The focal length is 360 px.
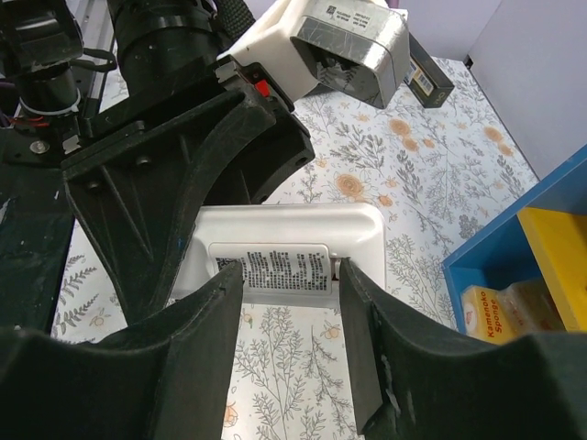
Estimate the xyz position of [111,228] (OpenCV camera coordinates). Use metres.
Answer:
(-0.085, 0.002, 0.167)

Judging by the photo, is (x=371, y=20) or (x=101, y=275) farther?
(x=101, y=275)

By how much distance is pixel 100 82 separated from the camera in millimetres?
504

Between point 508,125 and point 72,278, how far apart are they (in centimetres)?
79.0

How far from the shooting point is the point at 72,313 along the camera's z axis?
13.13 inches

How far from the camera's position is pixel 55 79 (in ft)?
1.333

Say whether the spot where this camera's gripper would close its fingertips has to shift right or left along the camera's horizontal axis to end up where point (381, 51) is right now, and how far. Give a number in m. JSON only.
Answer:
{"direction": "right", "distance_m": 0.033}

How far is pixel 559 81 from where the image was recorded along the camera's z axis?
62.5 cm

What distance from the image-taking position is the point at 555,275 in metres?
0.311

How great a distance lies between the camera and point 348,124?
0.583 metres

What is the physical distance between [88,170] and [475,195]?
21.73 inches

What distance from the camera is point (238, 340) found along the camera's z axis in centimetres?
35.6

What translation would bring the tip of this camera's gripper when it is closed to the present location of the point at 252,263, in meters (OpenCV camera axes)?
(-0.017, -0.002, 0.010)

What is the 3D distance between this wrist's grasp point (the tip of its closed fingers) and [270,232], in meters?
0.019

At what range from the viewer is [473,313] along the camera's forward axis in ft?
1.308

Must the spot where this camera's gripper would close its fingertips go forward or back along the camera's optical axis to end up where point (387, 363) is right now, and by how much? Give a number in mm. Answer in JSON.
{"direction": "back", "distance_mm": 76}

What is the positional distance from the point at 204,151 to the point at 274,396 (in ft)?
0.890

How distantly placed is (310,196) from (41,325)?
32.2 centimetres

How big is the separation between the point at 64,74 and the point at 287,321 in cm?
38.0

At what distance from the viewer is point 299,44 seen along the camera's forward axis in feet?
0.473

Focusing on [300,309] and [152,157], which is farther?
[300,309]

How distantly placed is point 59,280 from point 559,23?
856mm

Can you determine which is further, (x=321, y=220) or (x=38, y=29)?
(x=38, y=29)

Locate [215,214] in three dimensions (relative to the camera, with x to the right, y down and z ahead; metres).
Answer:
(-0.036, -0.004, 0.166)

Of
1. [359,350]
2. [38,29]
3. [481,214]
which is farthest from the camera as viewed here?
[481,214]

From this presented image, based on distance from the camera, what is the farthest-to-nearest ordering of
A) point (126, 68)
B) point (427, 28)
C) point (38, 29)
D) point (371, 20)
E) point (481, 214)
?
point (427, 28), point (481, 214), point (38, 29), point (126, 68), point (371, 20)

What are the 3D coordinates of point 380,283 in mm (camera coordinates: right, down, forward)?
(36, 25, 149)
